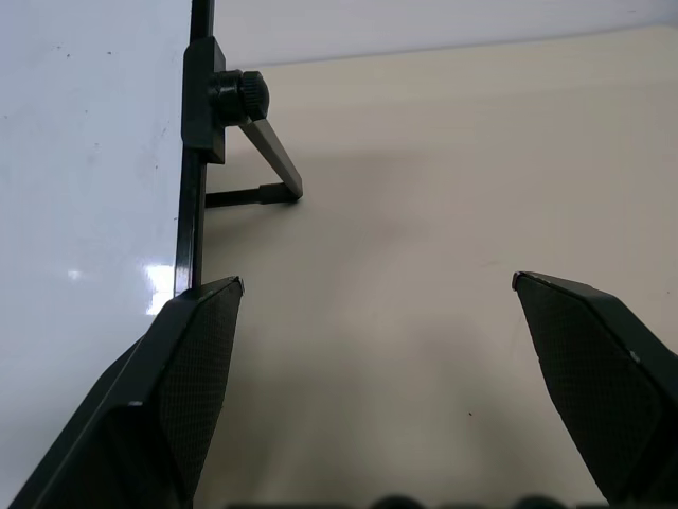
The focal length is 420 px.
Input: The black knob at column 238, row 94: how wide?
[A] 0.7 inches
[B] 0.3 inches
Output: [A]
